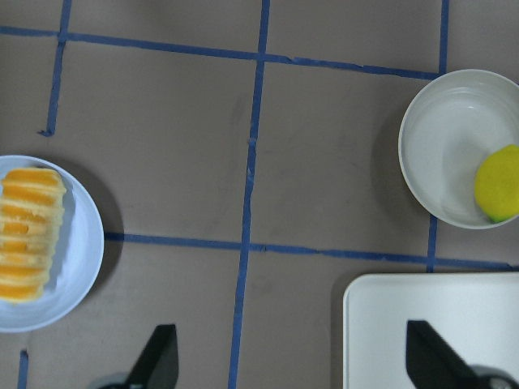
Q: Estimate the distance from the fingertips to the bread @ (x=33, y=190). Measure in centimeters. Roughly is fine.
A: 37 cm
